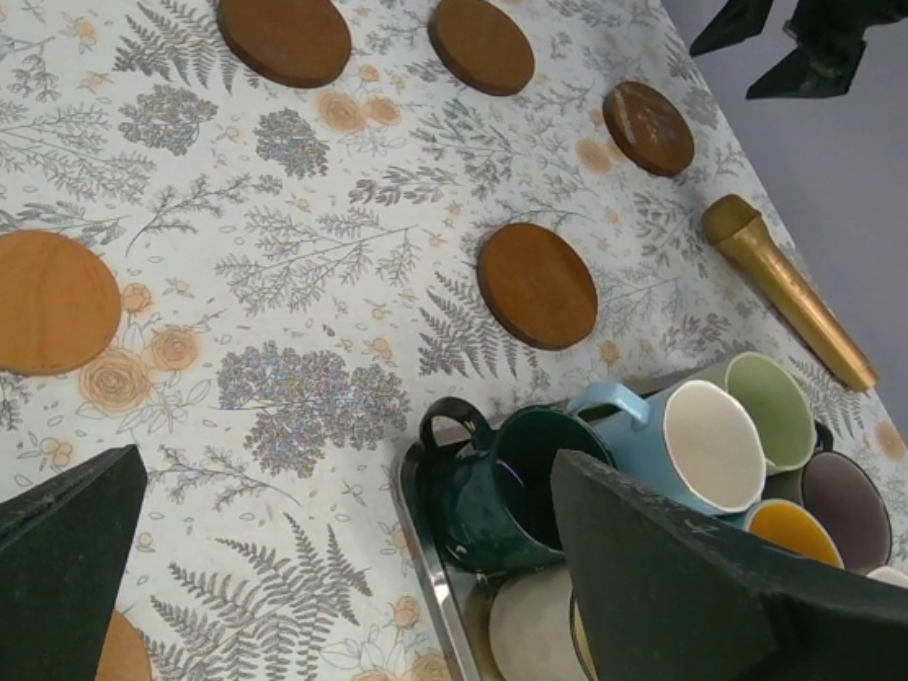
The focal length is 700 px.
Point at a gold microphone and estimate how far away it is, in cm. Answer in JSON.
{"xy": [734, 222], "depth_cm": 66.1}
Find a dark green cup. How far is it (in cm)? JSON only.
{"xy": [492, 484], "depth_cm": 38.1}
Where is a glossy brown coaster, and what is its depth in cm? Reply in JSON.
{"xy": [31, 293], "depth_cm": 39.8}
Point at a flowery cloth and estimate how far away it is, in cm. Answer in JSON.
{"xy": [7, 105], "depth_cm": 44.1}
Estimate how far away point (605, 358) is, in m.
0.57
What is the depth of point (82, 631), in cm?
11.7
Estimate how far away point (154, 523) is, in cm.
38.5
